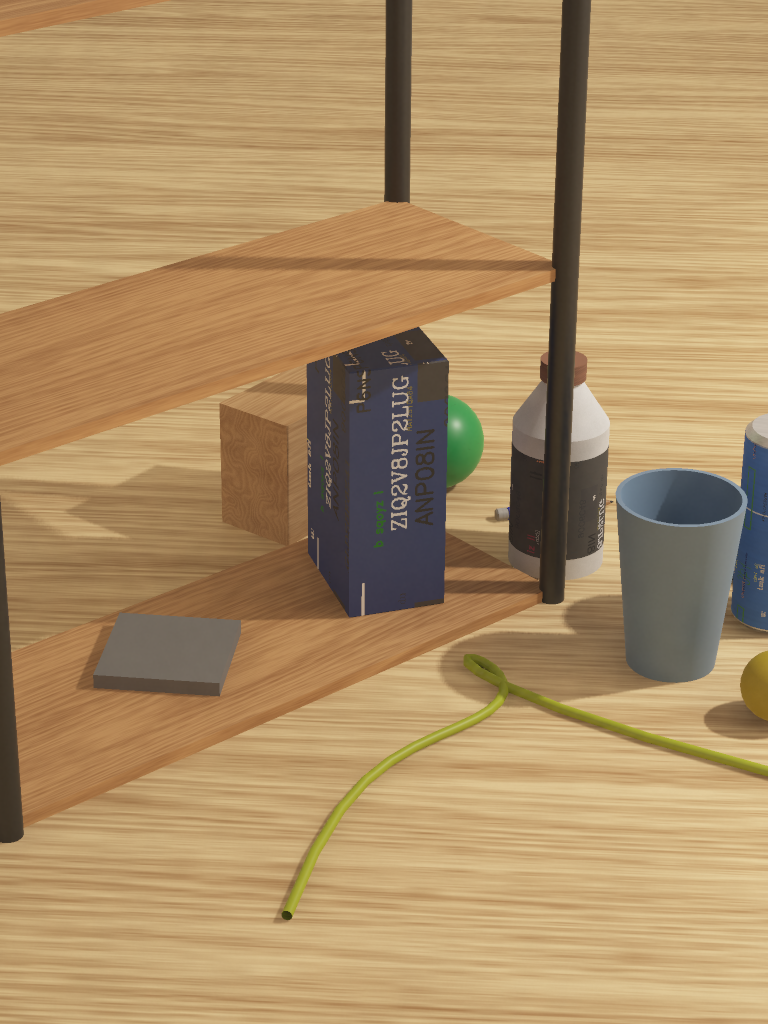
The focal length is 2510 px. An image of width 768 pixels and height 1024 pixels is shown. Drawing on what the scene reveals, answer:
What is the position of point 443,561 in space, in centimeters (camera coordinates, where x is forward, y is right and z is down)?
(158.6, 3.8, 3.1)

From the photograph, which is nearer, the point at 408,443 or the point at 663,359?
the point at 408,443

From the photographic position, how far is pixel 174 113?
8.232ft

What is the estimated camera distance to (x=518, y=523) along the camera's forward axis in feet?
5.39

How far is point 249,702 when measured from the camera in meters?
1.49

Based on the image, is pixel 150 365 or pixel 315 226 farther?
pixel 315 226

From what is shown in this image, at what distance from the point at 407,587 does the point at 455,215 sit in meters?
0.74

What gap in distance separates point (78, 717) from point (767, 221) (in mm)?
1007

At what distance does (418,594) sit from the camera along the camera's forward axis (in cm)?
159.1

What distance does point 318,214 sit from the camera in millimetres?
2254

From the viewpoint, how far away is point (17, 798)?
136.5 cm

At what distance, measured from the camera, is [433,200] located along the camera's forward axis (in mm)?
2289

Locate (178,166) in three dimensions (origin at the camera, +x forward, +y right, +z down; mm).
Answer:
(2367, -194, -326)

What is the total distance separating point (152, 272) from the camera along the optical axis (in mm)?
1505

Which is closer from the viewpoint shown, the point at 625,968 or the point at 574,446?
the point at 625,968

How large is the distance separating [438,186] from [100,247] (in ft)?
1.11

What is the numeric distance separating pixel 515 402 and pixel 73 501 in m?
0.36
